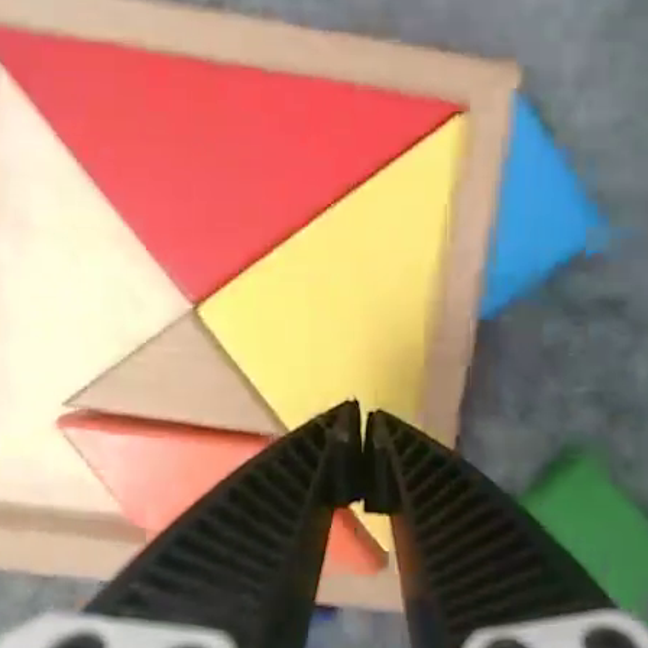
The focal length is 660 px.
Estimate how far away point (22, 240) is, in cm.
14.2
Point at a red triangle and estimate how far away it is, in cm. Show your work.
Pixel: (216, 159)
Edge pixels: (182, 292), (220, 63)
Apparent span = √((220 - 182)² + (292 - 63)²) = 232 px
Real span ≈ 4.7 cm
Depth = focal length × real span / apparent span = 660 × 4.7 / 232 = 13.4 cm
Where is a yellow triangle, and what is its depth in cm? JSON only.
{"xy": [324, 323], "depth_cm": 13.9}
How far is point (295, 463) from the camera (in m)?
0.106
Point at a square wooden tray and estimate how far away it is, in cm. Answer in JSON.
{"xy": [19, 508], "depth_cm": 14.7}
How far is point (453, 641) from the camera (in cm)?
7.6
